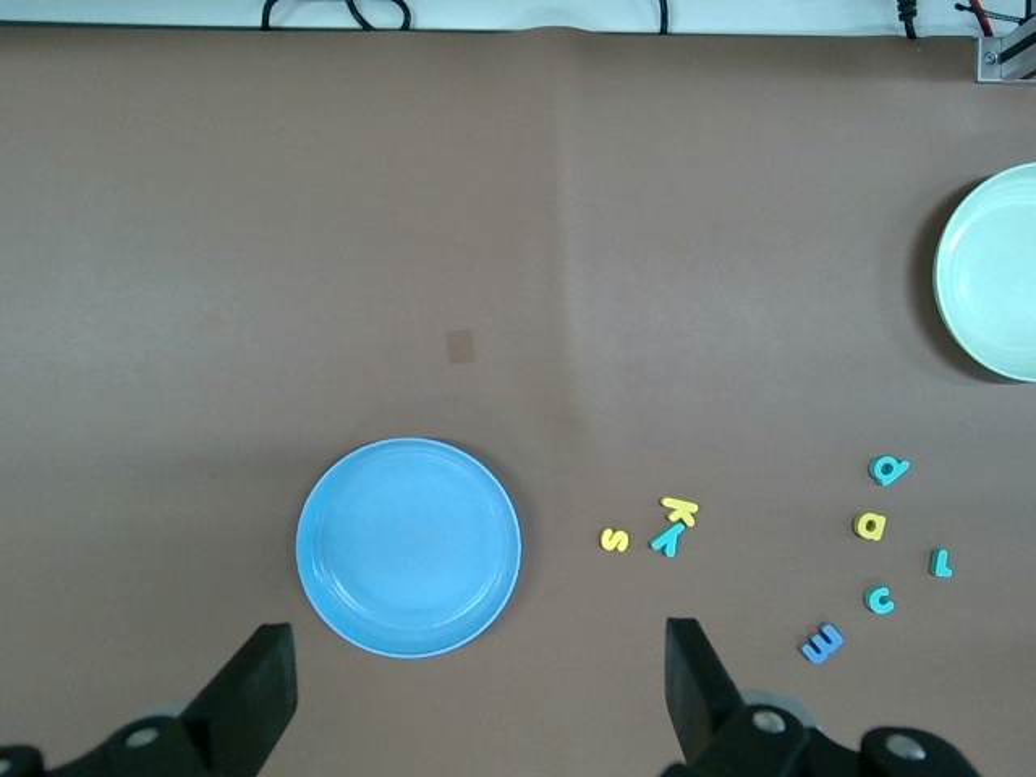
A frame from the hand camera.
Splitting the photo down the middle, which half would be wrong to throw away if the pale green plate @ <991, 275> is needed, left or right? right
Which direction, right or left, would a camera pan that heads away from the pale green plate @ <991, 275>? left
